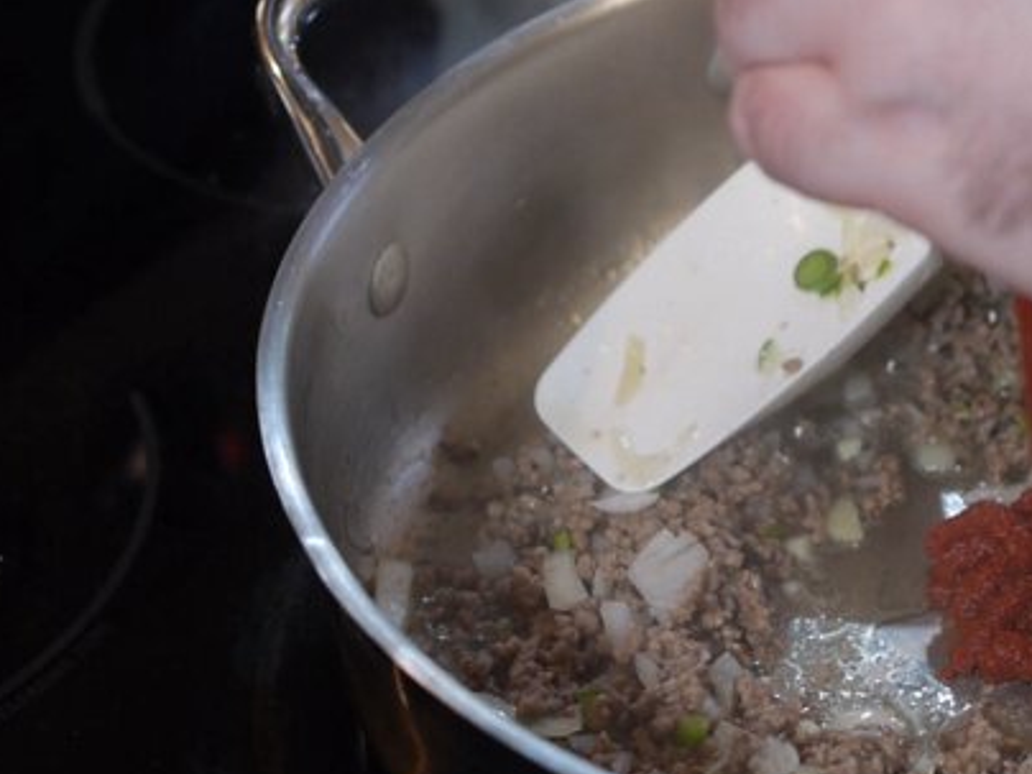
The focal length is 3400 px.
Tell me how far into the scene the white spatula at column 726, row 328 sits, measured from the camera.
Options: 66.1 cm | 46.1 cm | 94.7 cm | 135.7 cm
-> 66.1 cm
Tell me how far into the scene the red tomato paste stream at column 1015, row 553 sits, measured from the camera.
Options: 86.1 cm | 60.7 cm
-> 60.7 cm
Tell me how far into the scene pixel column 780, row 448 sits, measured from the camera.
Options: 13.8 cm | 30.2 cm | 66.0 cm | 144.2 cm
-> 66.0 cm
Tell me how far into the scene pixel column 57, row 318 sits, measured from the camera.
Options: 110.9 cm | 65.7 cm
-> 65.7 cm
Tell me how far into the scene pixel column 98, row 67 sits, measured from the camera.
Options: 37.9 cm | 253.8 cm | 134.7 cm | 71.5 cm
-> 71.5 cm
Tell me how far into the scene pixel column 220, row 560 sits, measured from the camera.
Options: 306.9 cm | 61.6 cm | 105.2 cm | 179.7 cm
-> 61.6 cm
